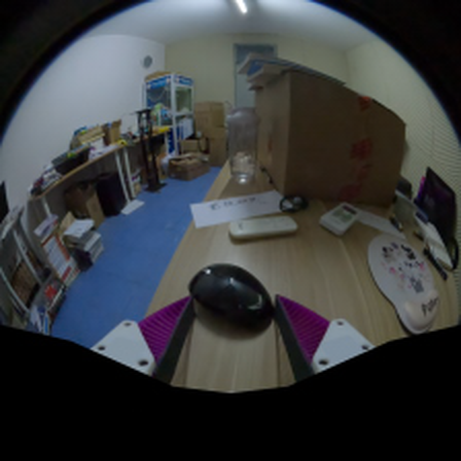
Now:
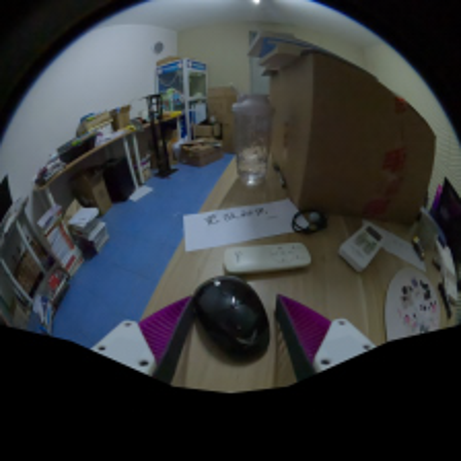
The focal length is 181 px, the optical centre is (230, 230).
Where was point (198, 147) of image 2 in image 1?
[186, 161]
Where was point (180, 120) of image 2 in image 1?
[167, 135]
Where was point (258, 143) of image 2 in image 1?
[248, 147]
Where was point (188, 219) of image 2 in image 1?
[194, 207]
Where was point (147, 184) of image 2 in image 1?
[138, 198]
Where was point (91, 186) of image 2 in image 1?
[85, 199]
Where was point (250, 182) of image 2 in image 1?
[242, 180]
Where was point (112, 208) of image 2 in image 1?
[104, 222]
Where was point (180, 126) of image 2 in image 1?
[167, 141]
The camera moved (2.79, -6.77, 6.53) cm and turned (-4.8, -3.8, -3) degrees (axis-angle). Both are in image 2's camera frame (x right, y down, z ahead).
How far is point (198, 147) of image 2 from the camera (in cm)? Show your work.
In image 1: (186, 161)
Lens distortion: too large to triangulate
Depth by eye ≈ 242.1 cm
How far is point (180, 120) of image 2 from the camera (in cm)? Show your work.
In image 1: (167, 135)
Lens distortion: too large to triangulate
Depth by eye ≈ 255.5 cm
